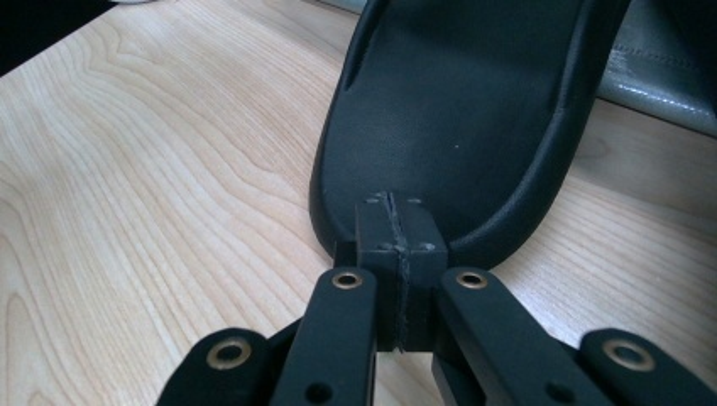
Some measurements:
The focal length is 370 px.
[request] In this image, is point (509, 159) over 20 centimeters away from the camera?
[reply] No.
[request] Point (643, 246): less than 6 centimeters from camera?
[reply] No.
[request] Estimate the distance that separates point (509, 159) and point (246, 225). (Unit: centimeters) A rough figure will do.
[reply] 11
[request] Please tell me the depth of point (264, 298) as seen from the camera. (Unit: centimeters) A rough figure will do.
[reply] 14
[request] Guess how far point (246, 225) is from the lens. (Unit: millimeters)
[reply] 164
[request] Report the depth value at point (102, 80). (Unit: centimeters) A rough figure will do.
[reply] 27
